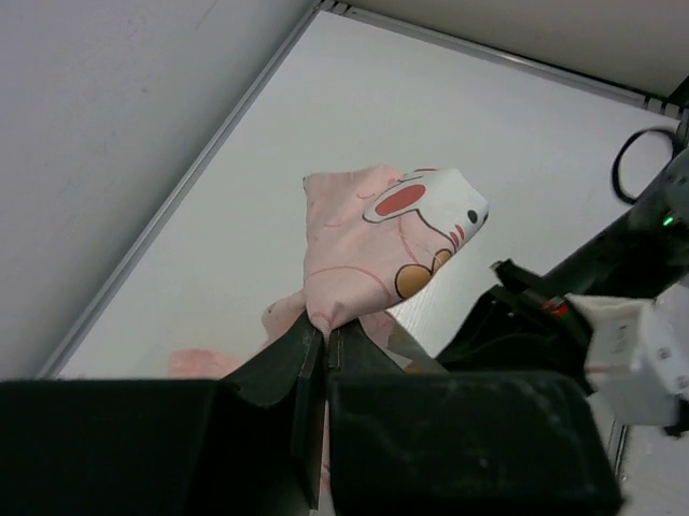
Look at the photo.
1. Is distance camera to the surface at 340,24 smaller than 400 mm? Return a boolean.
False
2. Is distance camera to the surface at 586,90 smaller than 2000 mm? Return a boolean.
True
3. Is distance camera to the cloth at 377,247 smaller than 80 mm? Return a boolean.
False
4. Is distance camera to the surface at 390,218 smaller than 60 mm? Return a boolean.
False
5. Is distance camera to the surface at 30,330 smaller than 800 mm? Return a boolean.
True
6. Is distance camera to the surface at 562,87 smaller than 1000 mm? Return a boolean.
True
